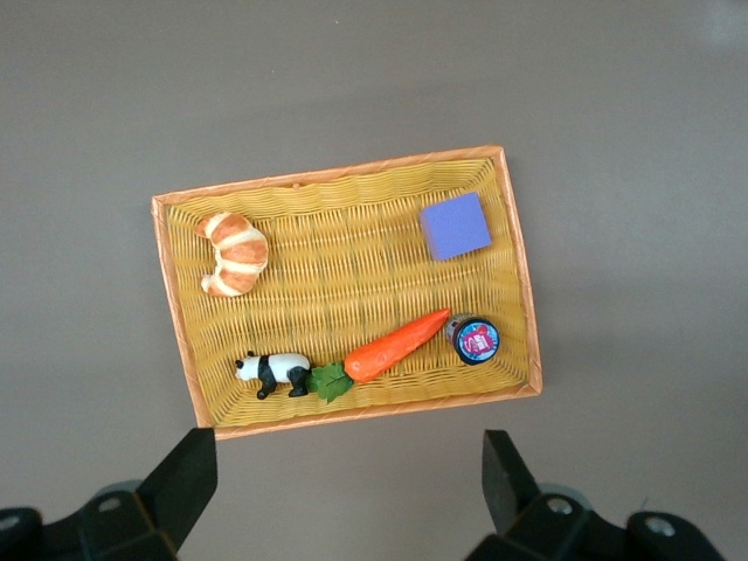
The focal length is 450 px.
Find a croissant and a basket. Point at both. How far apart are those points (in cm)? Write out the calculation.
Croissant: at (240, 244), depth ~ 51.1 cm
Basket: at (352, 274), depth ~ 56.0 cm
Difference in the image plane ~ 12.8 cm
Depth difference = 56.0 - 51.1 = 4.9 cm
Distance = sqrt(difference in the image plane**2 + depth difference**2) = sqrt(12.8**2 + 4.9**2) = 13.7 cm
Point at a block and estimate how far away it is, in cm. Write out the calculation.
Position in the image: (456, 228)
Edge pixels: (426, 236), (484, 217)
Apparent span = sqrt((484 - 426)**2 + (236 - 217)**2) = 61 px
Physical span ~ 6.7 cm
Depth = focal length * physical span / apparent span = 450 * 6.7 / 61 = 49.4 cm
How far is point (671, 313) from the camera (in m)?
0.567
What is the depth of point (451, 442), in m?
0.574
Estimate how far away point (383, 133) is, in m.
0.554
